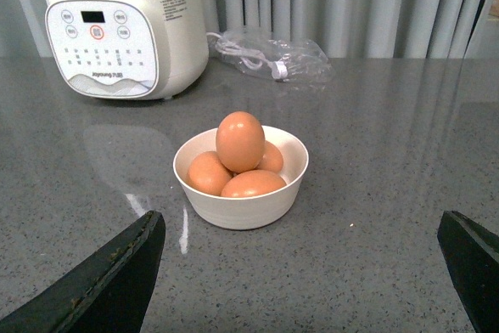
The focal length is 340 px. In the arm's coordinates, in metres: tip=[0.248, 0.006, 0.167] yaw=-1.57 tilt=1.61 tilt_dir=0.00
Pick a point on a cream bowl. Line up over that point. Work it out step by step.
Cream bowl: pixel (242, 205)
Where the gripper would land: below the image
Error right in the image ≈ -0.030 m
Error up in the image ≈ 0.127 m
Image right, in the arm's axes = (cos(yaw), sin(yaw)) = (cos(-1.57), sin(-1.57)) = (0.001, -1.000)
Image up, in the arm's axes = (-sin(yaw), cos(yaw)) = (1.000, 0.001)
Move = error right × image right + error up × image up = -0.030 × (0.001, -1.000) + 0.127 × (1.000, 0.001) = (0.127, 0.030) m
Target = tip + move = (0.248, 0.006) + (0.127, 0.030) = (0.375, 0.036) m
Distance to move = √(0.127² + 0.030²) = 0.130 m
Already lined up (within 0.02 m)? 0.130 ≥ 0.02, so no
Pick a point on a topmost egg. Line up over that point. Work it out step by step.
Topmost egg: pixel (240, 142)
Where the gripper would land: below the image
Error right in the image ≈ -0.033 m
Error up in the image ≈ 0.168 m
Image right, in the arm's axes = (cos(yaw), sin(yaw)) = (cos(-1.57), sin(-1.57)) = (0.001, -1.000)
Image up, in the arm's axes = (-sin(yaw), cos(yaw)) = (1.000, 0.001)
Move = error right × image right + error up × image up = -0.033 × (0.001, -1.000) + 0.168 × (1.000, 0.001) = (0.168, 0.033) m
Target = tip + move = (0.248, 0.006) + (0.168, 0.033) = (0.416, 0.039) m
Distance to move = √(0.168² + 0.033²) = 0.171 m
Already lined up (within 0.02 m)? 0.171 ≥ 0.02, so no
